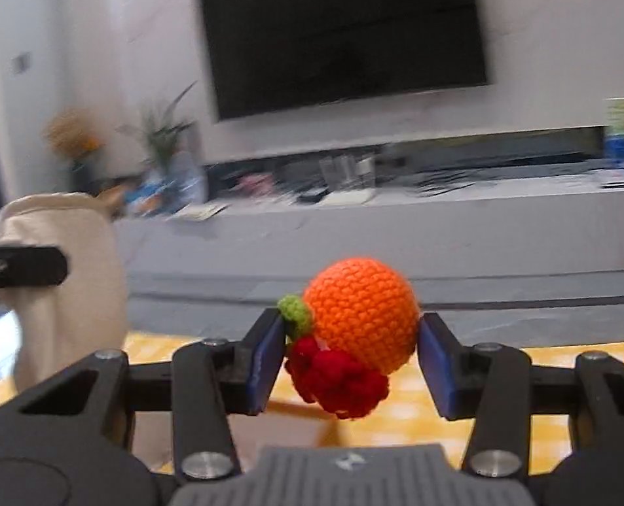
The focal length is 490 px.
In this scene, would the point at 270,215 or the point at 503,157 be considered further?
the point at 270,215

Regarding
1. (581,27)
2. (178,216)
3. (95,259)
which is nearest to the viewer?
(95,259)

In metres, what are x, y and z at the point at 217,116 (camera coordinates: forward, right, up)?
(2.045, -0.417, 0.584)

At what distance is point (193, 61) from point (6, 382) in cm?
177.9

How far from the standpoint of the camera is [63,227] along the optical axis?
238 millimetres

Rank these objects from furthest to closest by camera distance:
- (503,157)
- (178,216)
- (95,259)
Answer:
(178,216)
(503,157)
(95,259)

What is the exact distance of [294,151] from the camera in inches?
80.84

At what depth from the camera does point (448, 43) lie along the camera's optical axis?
1.550 meters

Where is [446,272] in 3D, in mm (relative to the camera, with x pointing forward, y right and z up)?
(1706, 474, -75)

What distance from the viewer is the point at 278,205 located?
1991 millimetres

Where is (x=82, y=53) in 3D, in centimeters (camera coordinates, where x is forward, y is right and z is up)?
(238.0, -131.4, 107.9)

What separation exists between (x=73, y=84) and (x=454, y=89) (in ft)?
6.891

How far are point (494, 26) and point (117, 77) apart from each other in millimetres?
1858

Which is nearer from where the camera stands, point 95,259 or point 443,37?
point 95,259

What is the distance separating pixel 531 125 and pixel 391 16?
0.647m

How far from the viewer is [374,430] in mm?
493

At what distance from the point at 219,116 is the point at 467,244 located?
1157 millimetres

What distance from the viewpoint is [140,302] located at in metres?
2.151

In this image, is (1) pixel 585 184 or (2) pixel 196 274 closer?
(1) pixel 585 184

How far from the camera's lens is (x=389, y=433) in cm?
48.6

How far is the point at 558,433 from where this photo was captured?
416 millimetres

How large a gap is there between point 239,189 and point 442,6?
1.214 meters

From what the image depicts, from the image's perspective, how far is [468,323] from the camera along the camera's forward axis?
1.458 metres
